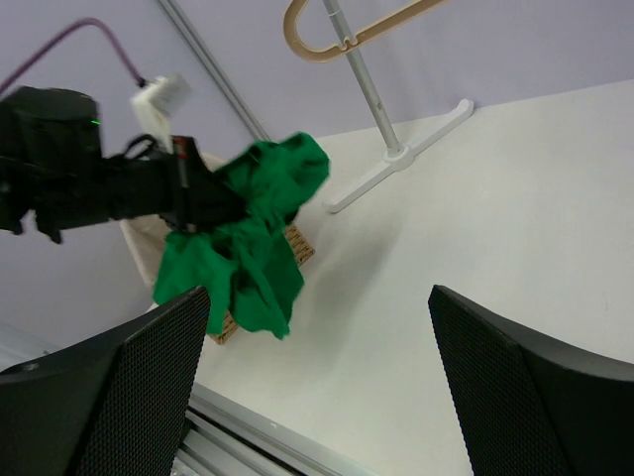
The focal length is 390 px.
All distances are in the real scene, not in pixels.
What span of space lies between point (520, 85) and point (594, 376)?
0.800 metres

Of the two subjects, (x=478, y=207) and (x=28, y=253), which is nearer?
(x=478, y=207)

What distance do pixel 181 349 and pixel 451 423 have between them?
1.265 feet

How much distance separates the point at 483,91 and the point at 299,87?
0.440 m

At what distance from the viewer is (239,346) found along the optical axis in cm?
66.6

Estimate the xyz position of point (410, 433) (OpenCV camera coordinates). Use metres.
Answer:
(0.100, 0.214, 0.431)

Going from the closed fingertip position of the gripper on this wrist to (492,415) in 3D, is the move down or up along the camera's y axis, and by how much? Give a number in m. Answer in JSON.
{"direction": "down", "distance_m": 0.023}

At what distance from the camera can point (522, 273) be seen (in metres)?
0.495

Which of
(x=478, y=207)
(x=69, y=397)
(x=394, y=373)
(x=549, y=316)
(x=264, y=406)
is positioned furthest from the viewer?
(x=478, y=207)

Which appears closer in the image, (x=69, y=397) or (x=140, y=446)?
(x=69, y=397)

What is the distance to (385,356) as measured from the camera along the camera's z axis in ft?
1.684

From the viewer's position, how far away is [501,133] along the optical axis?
0.701 m

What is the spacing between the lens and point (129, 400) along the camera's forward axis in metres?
0.088

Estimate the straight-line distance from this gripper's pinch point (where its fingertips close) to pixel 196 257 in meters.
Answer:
0.281

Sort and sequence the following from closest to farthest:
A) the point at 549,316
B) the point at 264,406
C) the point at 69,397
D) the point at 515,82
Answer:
the point at 69,397
the point at 549,316
the point at 264,406
the point at 515,82

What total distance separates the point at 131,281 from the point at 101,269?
74mm

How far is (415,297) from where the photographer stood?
55.3 centimetres

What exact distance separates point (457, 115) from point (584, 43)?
0.752ft

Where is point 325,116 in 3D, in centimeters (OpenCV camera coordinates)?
(1.1, -32.7, 101.0)

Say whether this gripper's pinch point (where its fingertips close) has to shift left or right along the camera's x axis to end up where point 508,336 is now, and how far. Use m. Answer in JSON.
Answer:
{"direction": "right", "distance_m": 0.047}

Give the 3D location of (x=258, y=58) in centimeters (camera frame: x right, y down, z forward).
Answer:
(-15.6, -45.7, 95.8)

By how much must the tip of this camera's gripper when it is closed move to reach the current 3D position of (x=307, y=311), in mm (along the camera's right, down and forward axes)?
(-20, 95, 493)

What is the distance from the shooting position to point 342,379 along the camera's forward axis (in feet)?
1.713

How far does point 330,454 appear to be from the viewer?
460 mm

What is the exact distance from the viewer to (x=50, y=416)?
6.3 cm

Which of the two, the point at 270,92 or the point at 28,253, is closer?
the point at 28,253

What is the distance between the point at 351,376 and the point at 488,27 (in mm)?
626
